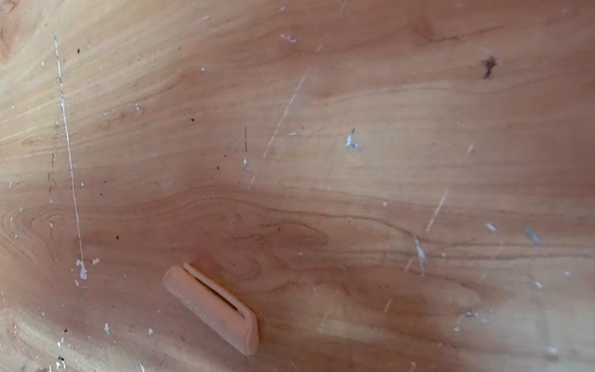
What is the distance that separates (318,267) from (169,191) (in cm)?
9.5

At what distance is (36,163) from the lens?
33.1 cm

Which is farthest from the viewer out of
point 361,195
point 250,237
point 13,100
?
point 13,100

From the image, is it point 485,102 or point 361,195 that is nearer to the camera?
point 485,102

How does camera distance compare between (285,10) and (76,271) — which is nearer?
(285,10)

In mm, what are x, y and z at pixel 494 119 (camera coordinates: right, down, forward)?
(55, -19, 152)

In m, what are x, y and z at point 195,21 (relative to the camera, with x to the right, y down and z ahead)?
(-0.052, -0.080, 0.217)

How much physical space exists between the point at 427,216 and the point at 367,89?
4.6 cm

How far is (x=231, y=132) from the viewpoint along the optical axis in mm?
208

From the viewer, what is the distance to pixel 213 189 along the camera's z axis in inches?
8.55

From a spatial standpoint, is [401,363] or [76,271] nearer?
[401,363]

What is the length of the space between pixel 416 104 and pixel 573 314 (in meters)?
0.069

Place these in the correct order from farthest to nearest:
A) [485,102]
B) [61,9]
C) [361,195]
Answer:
[61,9] > [361,195] > [485,102]

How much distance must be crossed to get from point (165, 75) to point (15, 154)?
0.227 m

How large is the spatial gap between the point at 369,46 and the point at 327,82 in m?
0.019

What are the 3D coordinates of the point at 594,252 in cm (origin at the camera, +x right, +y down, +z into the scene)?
(7.3, 1.5, 14.3)

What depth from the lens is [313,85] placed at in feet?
0.602

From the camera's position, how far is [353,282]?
0.180 metres

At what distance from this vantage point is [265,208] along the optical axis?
0.200 metres

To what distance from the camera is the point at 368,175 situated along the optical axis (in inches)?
6.85

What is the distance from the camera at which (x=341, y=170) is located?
0.180 meters

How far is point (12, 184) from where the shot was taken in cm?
36.3

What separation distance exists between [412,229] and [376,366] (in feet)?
0.164
